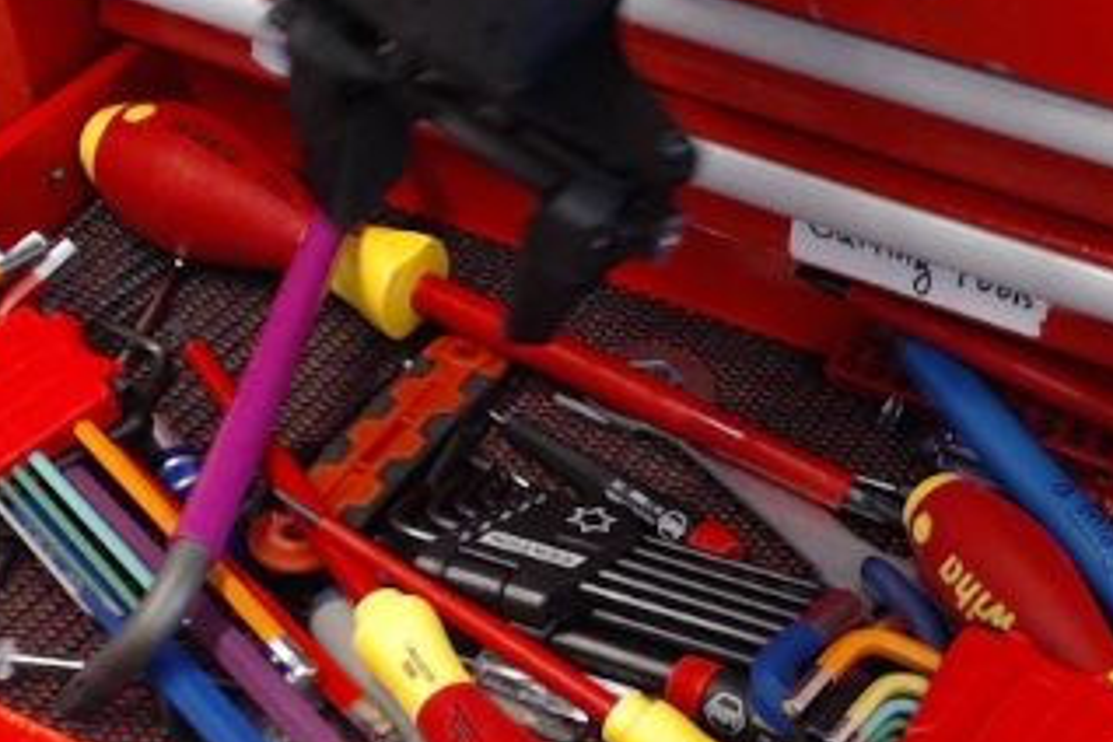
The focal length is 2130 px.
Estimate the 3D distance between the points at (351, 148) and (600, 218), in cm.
6.8
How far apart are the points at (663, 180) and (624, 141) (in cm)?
1.1
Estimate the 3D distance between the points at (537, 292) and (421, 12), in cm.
6.5
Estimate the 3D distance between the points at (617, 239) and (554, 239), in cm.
1.3
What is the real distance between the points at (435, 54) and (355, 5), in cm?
2.1
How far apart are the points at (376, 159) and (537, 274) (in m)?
0.057
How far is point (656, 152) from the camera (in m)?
0.418
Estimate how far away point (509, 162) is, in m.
0.439
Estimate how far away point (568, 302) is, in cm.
44.9
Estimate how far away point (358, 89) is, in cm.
44.0
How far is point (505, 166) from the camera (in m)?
0.441
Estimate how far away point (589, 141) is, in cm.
41.7
